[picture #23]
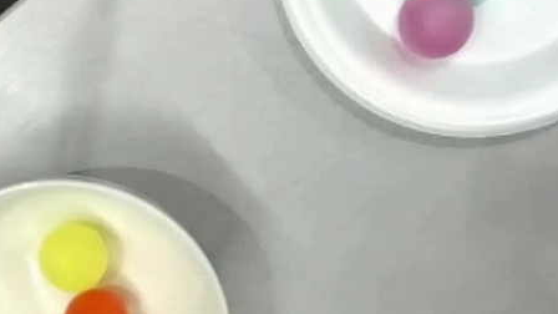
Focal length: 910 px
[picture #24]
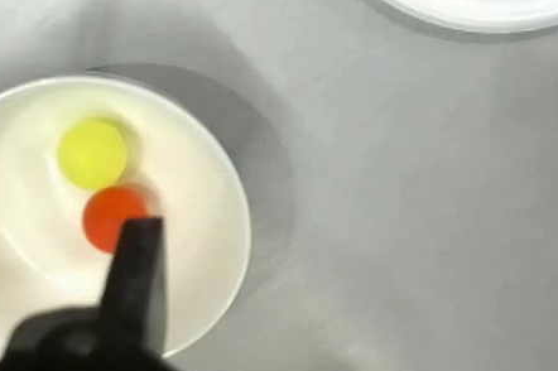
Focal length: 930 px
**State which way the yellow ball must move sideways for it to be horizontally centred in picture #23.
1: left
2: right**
2

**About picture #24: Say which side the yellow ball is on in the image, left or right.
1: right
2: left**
2

